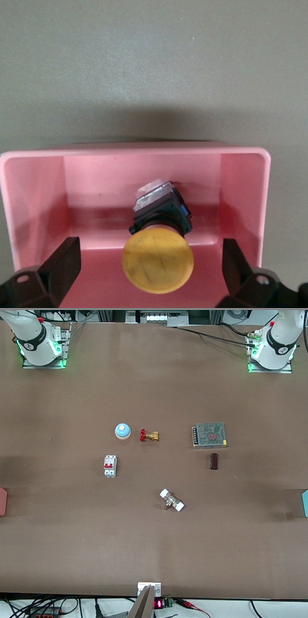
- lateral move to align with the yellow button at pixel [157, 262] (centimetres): right by 0.4
